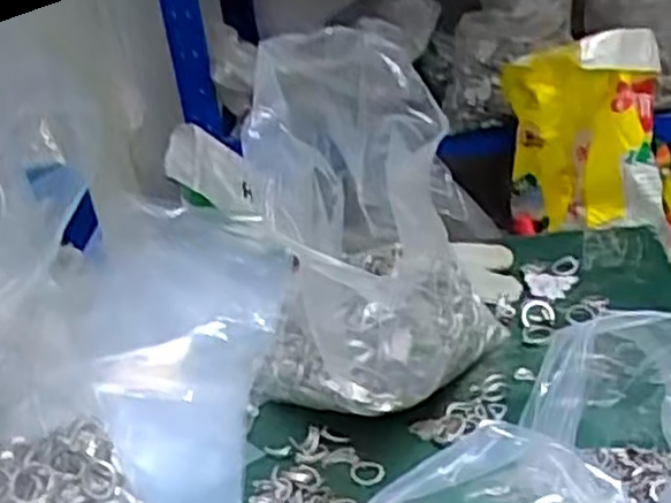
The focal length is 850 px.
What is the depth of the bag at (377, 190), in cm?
51.7
